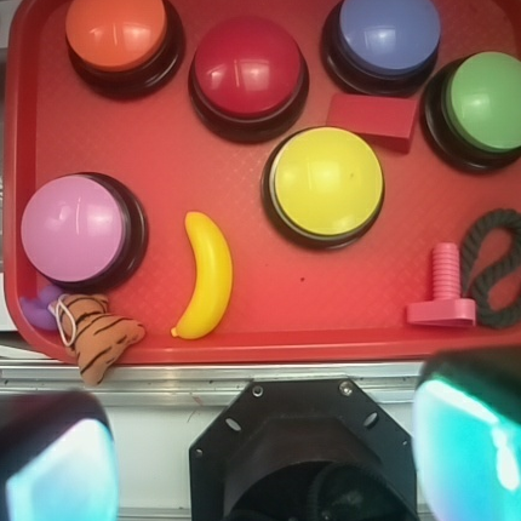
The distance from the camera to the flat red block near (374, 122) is 28.3 cm.
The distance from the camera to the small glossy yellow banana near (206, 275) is 26.8 cm.
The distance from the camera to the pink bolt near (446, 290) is 27.9 cm.
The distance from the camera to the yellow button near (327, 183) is 25.7 cm.
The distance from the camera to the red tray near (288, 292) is 29.0 cm.
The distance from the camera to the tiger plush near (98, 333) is 25.3 cm.
